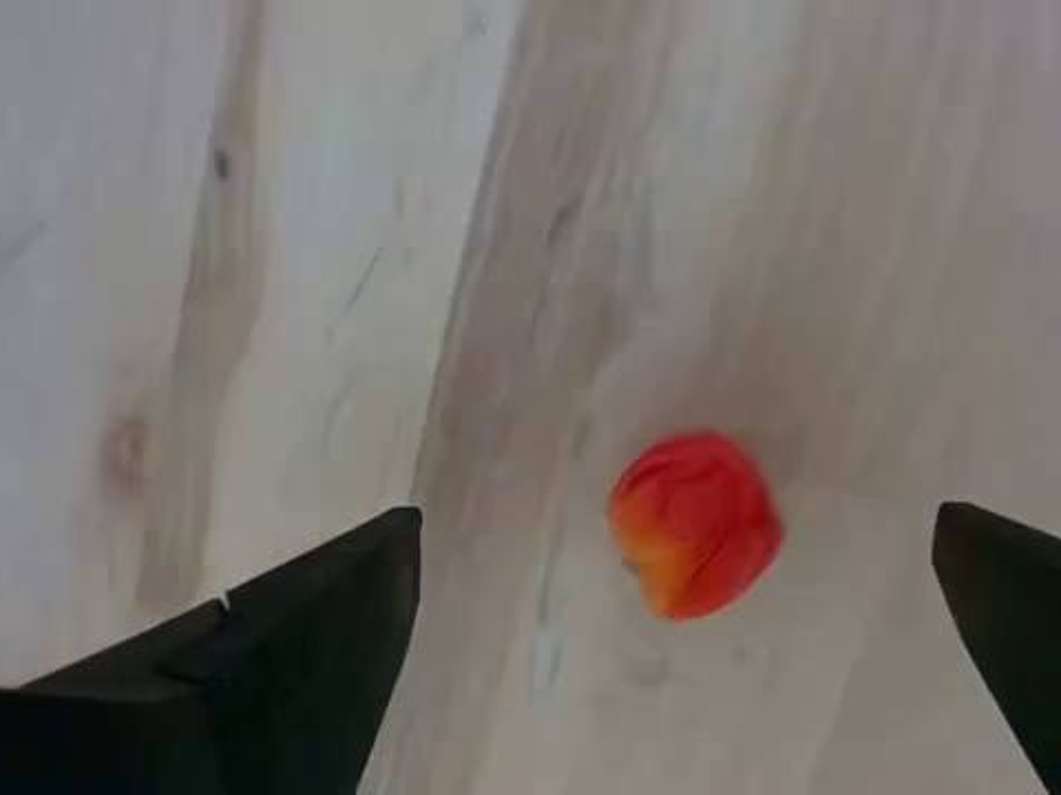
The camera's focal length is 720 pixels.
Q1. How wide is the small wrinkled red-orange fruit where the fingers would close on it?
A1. 2.6cm

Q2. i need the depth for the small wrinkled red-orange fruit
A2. 11.2cm

